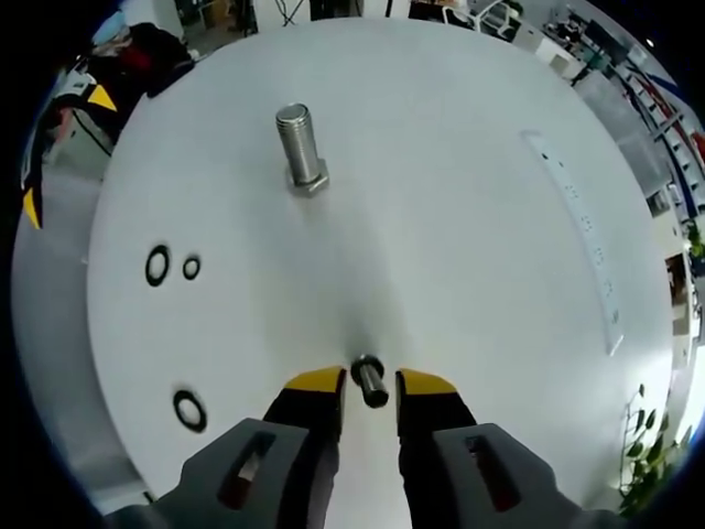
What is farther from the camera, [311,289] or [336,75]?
[336,75]

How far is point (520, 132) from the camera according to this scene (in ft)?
0.66

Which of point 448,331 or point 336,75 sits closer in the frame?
point 448,331

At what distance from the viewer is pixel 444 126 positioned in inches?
7.34

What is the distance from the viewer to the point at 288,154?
124 millimetres

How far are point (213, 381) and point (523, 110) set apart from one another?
466 millimetres

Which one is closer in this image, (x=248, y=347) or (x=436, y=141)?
(x=248, y=347)

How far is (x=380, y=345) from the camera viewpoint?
0.14m

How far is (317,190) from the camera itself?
0.16m

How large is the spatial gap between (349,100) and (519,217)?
193mm

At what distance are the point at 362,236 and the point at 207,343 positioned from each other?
0.13 m

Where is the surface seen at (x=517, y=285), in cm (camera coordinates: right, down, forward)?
(12.0, 1.3, 15.2)

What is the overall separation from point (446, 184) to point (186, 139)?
0.27 meters

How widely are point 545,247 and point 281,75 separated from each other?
34.4cm

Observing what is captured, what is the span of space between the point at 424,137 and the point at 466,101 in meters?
0.11

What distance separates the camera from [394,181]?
0.17 metres

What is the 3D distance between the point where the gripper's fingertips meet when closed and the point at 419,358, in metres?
0.04

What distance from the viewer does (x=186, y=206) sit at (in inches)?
6.00

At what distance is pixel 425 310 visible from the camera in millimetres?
144

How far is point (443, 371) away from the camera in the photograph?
135 millimetres

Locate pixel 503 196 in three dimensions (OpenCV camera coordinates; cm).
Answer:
(12.5, -6.4, 17.1)

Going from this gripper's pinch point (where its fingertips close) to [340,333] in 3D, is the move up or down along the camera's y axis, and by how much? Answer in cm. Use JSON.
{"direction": "up", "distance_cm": 2.3}

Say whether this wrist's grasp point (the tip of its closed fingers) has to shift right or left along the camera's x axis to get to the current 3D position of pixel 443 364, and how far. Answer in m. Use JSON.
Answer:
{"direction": "right", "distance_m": 0.049}

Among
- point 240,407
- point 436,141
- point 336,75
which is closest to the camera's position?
point 240,407

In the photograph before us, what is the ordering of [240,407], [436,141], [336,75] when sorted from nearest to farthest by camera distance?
1. [240,407]
2. [436,141]
3. [336,75]

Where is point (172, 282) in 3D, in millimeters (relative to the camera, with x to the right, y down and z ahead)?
(-145, 10, 137)

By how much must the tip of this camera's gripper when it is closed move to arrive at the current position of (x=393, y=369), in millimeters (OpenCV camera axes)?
(16, 0, 8)
